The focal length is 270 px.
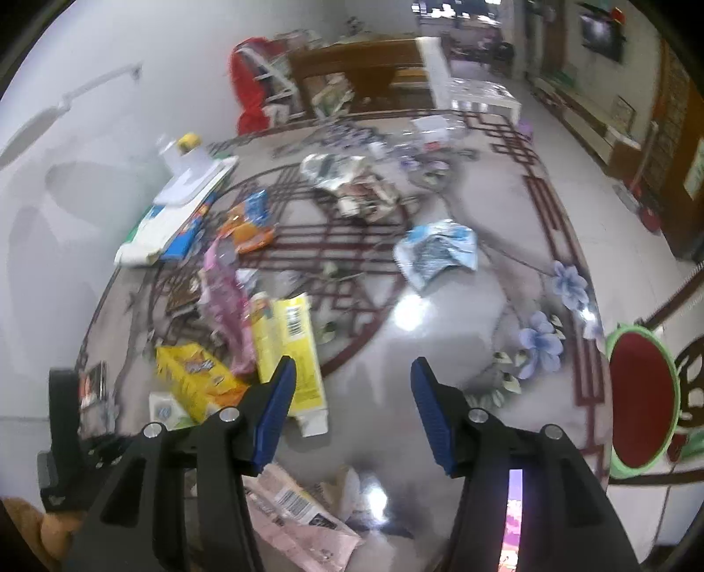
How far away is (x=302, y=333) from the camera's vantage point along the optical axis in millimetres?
248

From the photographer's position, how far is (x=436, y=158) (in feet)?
1.316

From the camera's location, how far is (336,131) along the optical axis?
52.3 cm

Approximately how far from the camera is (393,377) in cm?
23.9

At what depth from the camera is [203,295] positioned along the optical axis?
263 millimetres

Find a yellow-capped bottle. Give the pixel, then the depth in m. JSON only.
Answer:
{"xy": [189, 142], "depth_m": 0.413}

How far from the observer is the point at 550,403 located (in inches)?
7.38

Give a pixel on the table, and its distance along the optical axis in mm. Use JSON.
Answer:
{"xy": [440, 334], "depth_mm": 251}

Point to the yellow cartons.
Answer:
(290, 352)

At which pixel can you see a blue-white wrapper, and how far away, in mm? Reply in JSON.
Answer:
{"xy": [435, 251], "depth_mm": 267}

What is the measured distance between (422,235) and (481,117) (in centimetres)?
45.6

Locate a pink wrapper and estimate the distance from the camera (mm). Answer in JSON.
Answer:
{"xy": [304, 523], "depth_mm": 165}

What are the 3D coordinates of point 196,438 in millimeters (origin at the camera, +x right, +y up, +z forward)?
(-48, -44, 65)

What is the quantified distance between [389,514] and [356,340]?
0.171 meters

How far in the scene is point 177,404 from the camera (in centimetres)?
21.6

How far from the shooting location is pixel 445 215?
0.327m

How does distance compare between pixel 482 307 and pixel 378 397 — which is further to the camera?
pixel 482 307

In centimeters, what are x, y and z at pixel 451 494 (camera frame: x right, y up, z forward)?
(8.4, -16.7, 17.2)

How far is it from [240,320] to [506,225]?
333mm

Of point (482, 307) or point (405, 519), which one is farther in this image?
point (482, 307)

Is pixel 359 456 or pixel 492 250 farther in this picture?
pixel 492 250

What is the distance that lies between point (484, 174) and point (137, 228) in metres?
0.732
